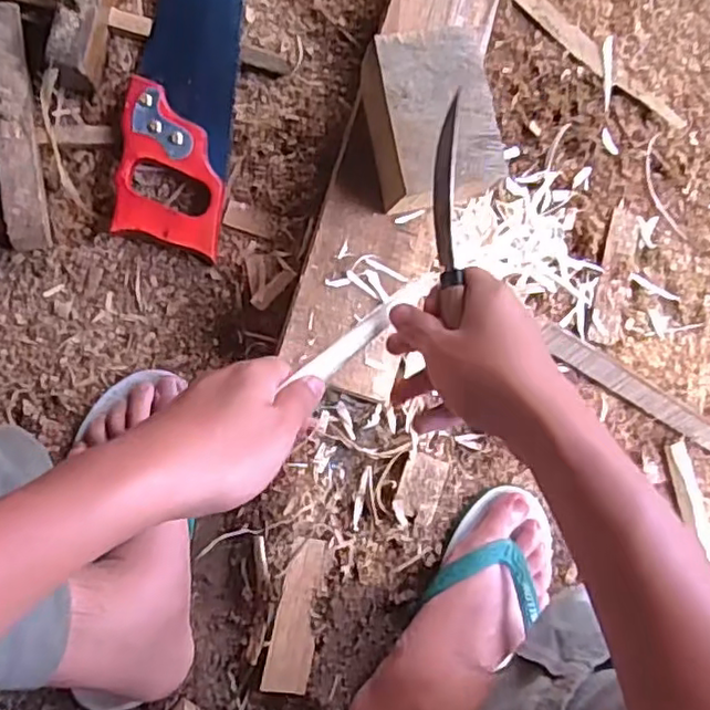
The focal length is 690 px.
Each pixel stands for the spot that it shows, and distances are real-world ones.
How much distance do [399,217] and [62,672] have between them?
1.322 feet

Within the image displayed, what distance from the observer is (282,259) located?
59.3cm

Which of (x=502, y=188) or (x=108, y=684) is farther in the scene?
(x=502, y=188)

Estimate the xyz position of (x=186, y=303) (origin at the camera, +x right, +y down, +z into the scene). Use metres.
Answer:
(-0.147, -0.045, 0.598)

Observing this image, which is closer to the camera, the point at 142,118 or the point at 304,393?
the point at 304,393

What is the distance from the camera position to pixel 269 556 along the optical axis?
570 mm

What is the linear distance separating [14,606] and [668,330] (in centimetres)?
55.7

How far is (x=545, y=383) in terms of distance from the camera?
1.130 ft

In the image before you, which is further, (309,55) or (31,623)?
(309,55)

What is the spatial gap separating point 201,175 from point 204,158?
0.015m

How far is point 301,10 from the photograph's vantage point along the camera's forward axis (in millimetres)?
618

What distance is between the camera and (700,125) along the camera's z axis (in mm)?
660

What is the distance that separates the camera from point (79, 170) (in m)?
0.587

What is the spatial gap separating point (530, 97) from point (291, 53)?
0.222 meters

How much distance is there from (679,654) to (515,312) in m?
0.184

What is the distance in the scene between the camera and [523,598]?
574 mm

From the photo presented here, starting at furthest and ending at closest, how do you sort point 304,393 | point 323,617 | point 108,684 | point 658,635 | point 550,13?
1. point 550,13
2. point 323,617
3. point 108,684
4. point 304,393
5. point 658,635

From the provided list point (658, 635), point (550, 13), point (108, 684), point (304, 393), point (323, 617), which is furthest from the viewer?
point (550, 13)

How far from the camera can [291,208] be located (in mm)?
598

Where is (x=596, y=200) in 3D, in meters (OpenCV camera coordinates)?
(0.221, -0.141, 0.629)

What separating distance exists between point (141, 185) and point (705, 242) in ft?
1.673

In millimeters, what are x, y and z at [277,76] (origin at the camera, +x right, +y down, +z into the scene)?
(-69, -246, 607)

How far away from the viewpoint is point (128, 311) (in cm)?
59.1
